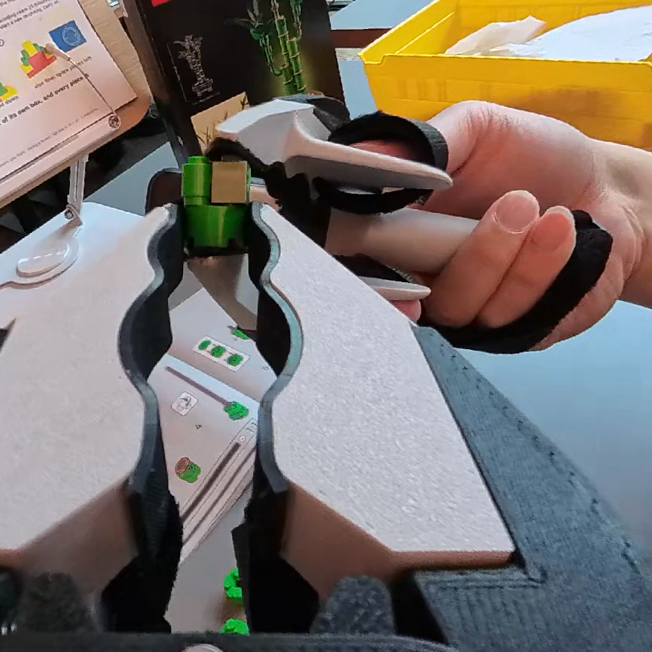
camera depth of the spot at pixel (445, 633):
63 mm
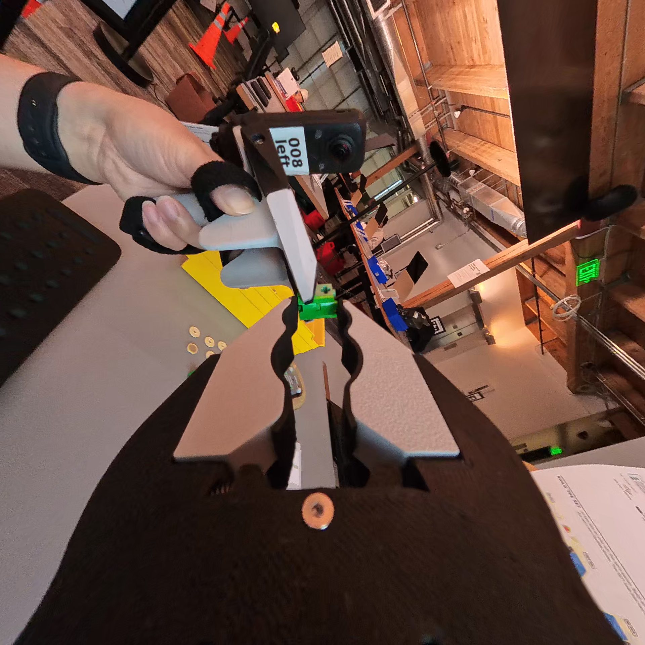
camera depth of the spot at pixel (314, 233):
4914 mm
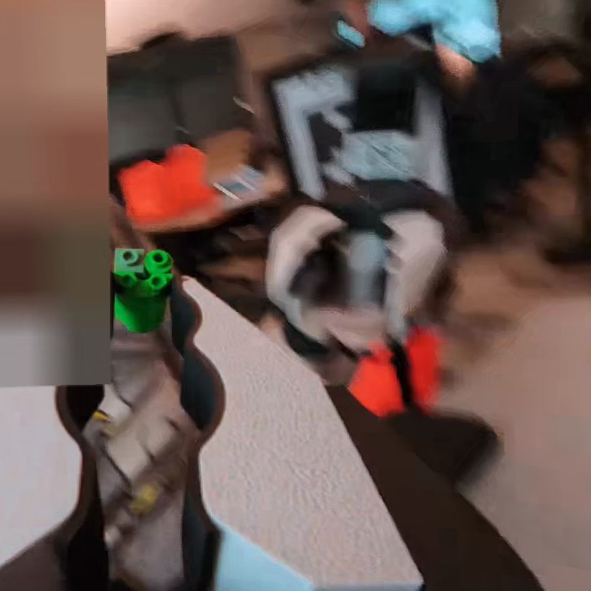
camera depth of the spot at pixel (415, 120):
370 mm
